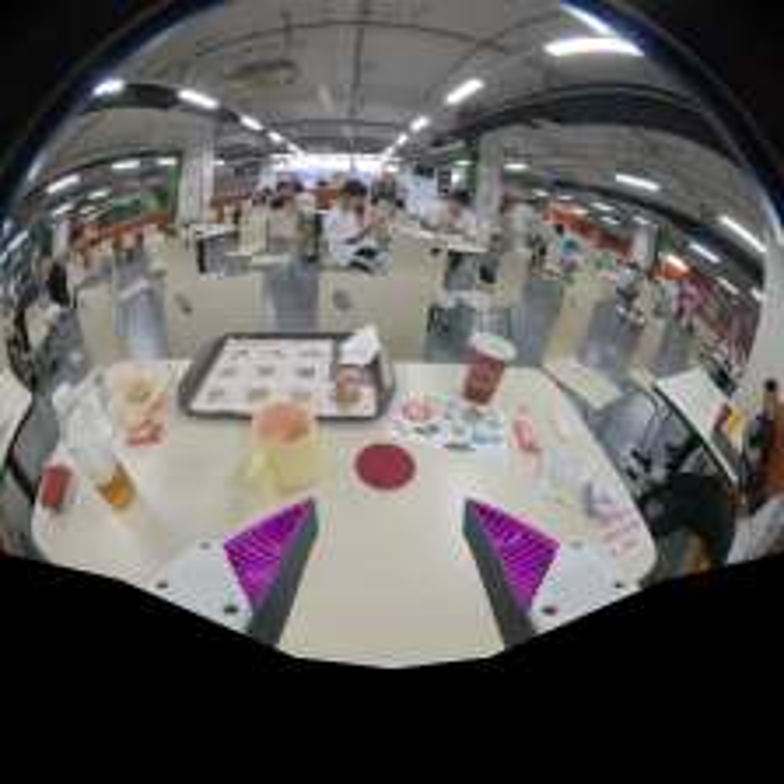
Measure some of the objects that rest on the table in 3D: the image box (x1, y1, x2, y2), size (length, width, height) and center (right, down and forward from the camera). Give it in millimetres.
- yellow mug: [245, 402, 322, 490], [113, 95, 87], [-143, 82, 394] mm

